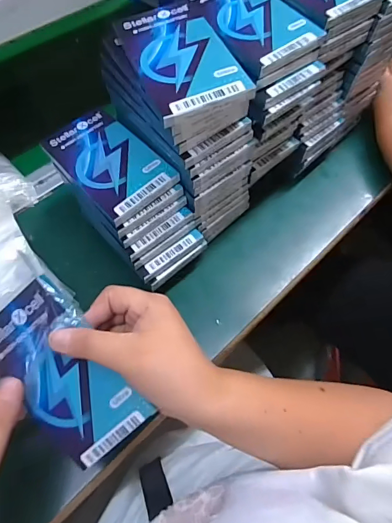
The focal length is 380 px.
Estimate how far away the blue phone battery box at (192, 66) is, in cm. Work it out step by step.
Edges: (137, 15), (214, 116)
Real span ~ 10.6 cm
Apparent span = sqrt((214 - 137)**2 + (116 - 15)**2) = 127 px
Distance = focal length * real span / apparent span = 380 * 10.6 / 127 = 31.7 cm
